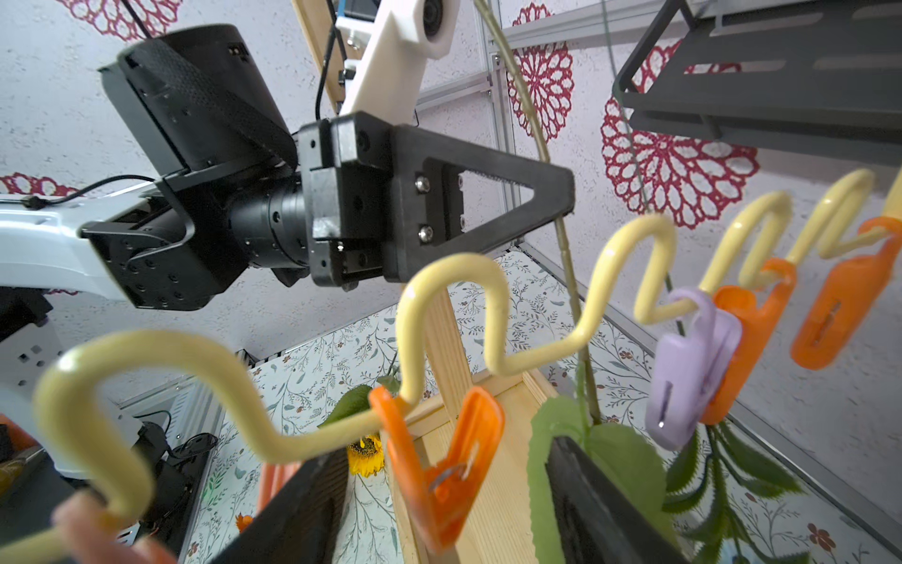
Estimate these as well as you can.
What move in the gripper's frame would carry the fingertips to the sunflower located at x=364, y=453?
12.2 cm to the left, 33.1 cm down, 23.9 cm forward.
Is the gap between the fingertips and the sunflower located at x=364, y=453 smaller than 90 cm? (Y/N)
Y.
